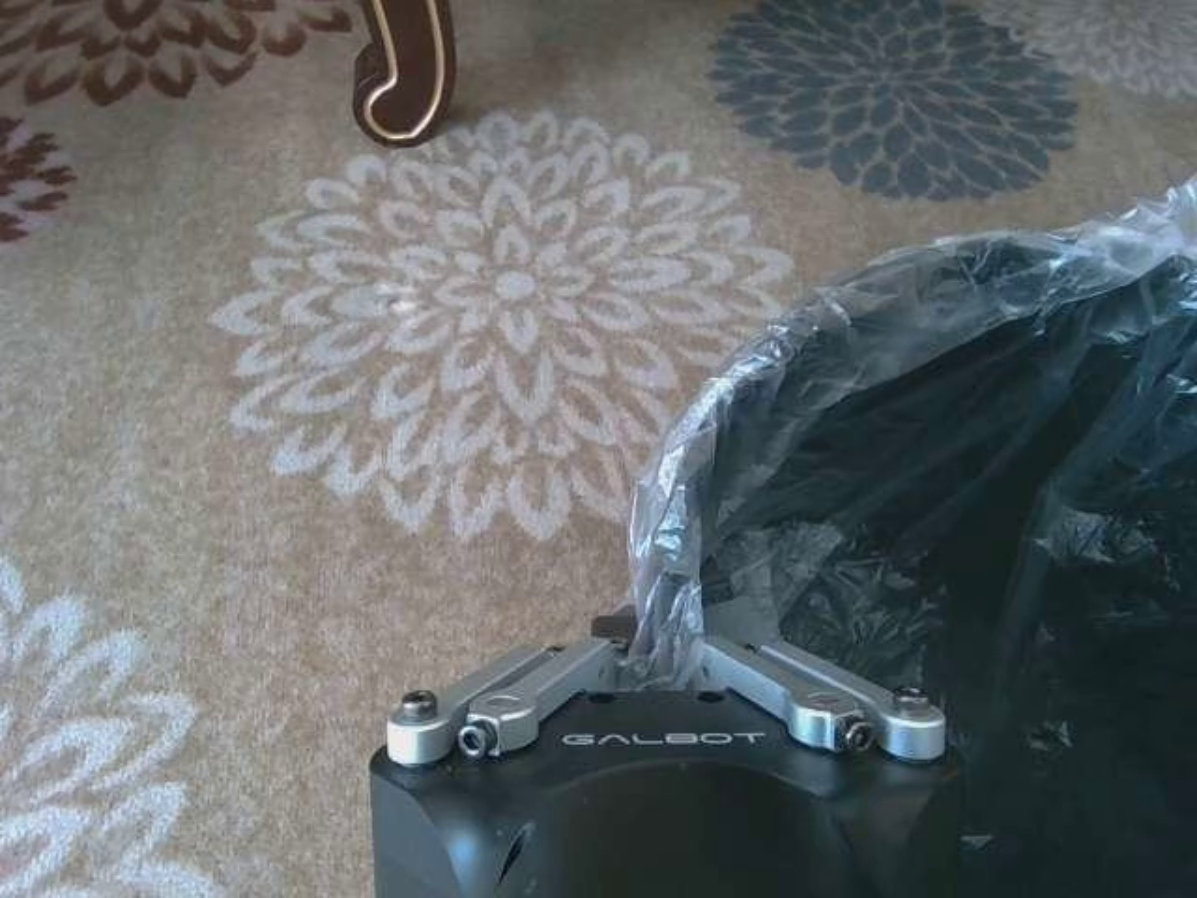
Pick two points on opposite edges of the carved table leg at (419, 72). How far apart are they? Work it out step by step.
Actual size ≈ 8.9 cm
Edge pixels: (356, 72), (455, 72)
Size in the image = 455 - 356 = 99 px
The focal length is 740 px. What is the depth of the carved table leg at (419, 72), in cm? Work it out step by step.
Distance = focal length * actual size / size in the image = 740 * 8.9 / 99 = 66.5 cm
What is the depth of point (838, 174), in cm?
67.8
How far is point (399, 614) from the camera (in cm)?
44.8
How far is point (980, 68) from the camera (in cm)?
77.6
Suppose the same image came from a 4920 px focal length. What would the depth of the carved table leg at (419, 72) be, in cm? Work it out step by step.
Distance = focal length * actual size / size in the image = 4920 * 8.9 / 99 = 442.3 cm
